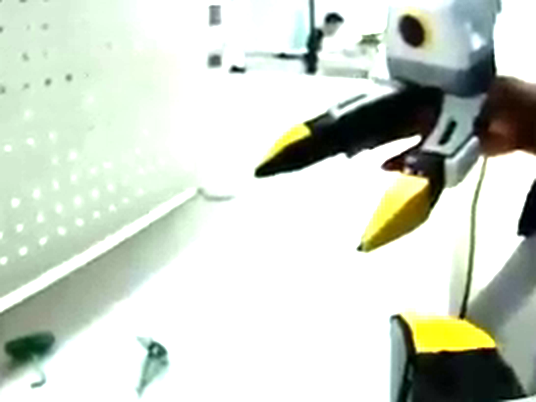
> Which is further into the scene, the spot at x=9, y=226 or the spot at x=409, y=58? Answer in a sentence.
Comparing the spot at x=9, y=226 with the spot at x=409, y=58, the object at greater depth is the spot at x=9, y=226.
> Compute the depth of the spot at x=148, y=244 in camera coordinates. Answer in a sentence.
Along the camera's viewing axis, the spot at x=148, y=244 is 0.483 meters out.
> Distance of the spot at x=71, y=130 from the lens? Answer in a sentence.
The range from the camera to the spot at x=71, y=130 is 0.369 meters.
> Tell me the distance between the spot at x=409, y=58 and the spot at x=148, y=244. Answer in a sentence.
The estimated distance from the spot at x=148, y=244 to the spot at x=409, y=58 is 0.356 meters.
